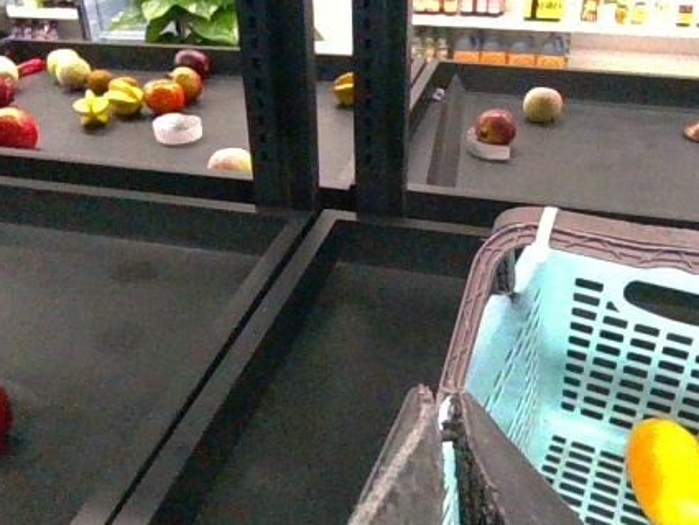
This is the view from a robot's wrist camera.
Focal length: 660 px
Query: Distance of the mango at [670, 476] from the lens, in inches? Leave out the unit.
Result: 20.7
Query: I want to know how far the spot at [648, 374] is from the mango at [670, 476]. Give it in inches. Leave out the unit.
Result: 3.8
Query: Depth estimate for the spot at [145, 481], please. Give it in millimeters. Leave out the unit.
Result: 532
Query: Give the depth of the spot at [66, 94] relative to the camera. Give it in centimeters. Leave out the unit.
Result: 165.2
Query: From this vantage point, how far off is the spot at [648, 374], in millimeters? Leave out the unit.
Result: 586
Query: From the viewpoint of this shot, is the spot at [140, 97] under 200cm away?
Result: Yes
